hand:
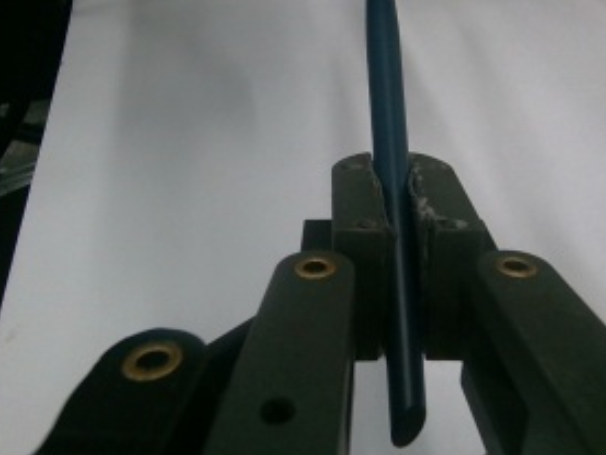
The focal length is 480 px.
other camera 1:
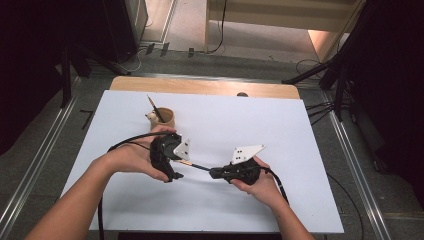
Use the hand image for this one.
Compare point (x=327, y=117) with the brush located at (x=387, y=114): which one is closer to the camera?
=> The brush located at (x=387, y=114) is closest.
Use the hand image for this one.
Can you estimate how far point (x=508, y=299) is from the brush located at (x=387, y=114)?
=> Just about 5.8 cm.
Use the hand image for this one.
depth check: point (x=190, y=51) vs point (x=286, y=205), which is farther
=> Point (x=190, y=51) is more distant.
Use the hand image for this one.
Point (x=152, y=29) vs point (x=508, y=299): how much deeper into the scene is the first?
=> Depth difference is 22.6 cm.
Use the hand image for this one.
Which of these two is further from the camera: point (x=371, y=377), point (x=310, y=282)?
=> Point (x=371, y=377) is deeper.
